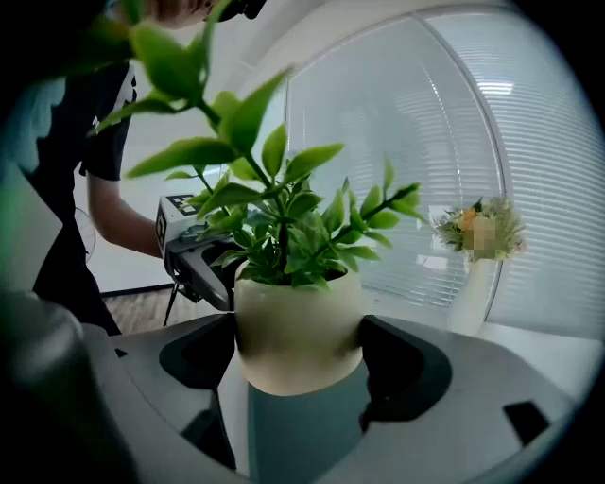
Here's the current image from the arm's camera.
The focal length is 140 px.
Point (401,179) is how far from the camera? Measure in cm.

~45 centimetres

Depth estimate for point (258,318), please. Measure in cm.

~9 centimetres

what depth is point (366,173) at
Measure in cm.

~55 centimetres

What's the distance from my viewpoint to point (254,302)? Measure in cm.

~9 centimetres

